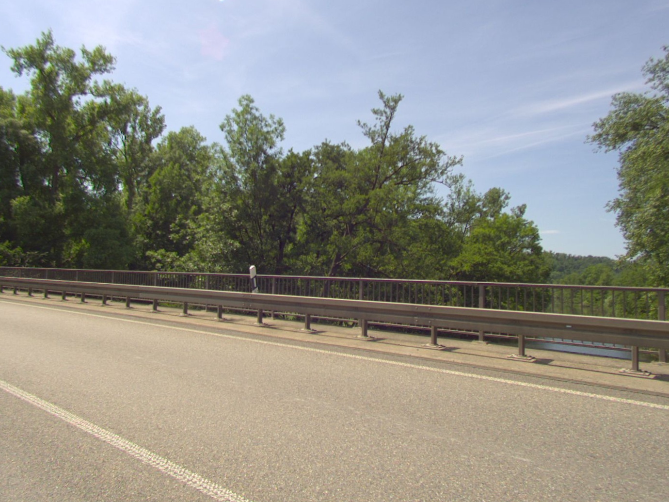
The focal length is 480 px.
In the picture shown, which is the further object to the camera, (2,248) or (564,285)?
(2,248)

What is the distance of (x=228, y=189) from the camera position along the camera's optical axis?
28046 mm

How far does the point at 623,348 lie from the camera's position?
23.1 ft

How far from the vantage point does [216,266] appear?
28367 millimetres

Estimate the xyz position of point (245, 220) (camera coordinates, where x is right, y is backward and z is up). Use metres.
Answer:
(-5.19, -27.82, 1.74)

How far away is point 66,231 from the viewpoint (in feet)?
175

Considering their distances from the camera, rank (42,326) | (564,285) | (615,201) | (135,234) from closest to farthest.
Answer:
(564,285) → (42,326) → (135,234) → (615,201)

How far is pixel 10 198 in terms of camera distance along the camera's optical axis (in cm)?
5172

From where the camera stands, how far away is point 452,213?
55.4m

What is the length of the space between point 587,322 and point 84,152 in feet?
209

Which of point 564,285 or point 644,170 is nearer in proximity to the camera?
point 564,285

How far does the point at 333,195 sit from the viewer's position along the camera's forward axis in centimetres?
3424

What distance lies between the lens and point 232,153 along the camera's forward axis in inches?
1065

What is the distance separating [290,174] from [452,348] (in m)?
41.5

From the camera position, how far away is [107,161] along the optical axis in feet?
190

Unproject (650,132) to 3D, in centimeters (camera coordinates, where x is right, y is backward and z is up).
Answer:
(2802, -4509, 1025)

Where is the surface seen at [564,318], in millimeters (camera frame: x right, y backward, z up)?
(2866, -6290, -824)

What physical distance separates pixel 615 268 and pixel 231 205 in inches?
1738

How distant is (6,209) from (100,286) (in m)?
46.0

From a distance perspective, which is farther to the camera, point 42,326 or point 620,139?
point 620,139

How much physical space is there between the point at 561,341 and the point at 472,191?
5184 cm

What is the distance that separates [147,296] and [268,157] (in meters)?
17.8

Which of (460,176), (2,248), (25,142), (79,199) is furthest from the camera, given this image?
(25,142)
